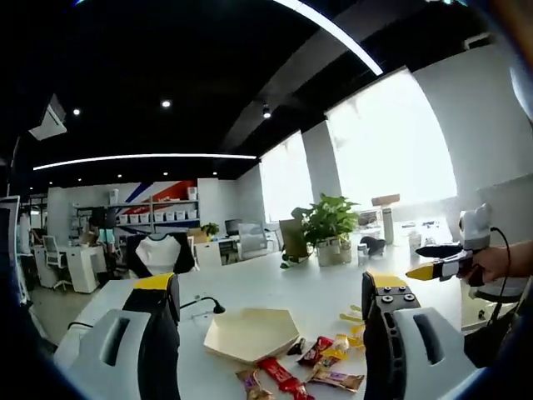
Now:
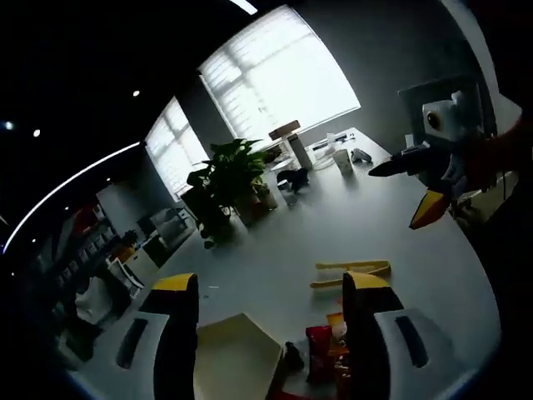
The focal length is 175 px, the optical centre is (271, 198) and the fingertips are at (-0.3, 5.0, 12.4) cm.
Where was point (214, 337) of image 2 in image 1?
[256, 317]
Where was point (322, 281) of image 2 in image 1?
[349, 315]
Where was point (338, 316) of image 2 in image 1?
[344, 336]
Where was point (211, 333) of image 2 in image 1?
[256, 314]
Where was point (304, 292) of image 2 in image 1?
[333, 318]
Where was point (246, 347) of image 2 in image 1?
[272, 330]
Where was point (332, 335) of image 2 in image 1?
[332, 345]
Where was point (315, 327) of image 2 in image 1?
[325, 337]
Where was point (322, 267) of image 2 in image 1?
[354, 309]
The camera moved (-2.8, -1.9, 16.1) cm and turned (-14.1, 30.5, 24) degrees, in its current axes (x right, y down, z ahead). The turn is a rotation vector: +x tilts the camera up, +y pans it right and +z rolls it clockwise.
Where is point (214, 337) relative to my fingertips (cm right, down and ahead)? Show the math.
Same point in image 1: (256, 317)
Lens distortion: too large to triangulate
Depth ~ 24.3 cm
Right of the camera ~ -10.9 cm
Down from the camera ~ 26.5 cm
From the fingertips = (right, down, depth) - fingertips = (-10.9, 26.5, 24.3) - (-0.3, 5.0, 12.4) = (-10.6, 21.5, 11.9) cm
Would the fingertips close on that exact spot? no
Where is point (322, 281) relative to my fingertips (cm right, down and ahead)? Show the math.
Same point in image 1: (349, 315)
Lens distortion: too large to triangulate
Depth ~ 28.6 cm
Right of the camera ~ 9.3 cm
Down from the camera ~ 15.3 cm
From the fingertips = (right, down, depth) - fingertips = (9.3, 15.3, 28.6) - (-0.3, 5.0, 12.4) = (9.6, 10.3, 16.2) cm
Would the fingertips close on that exact spot? no
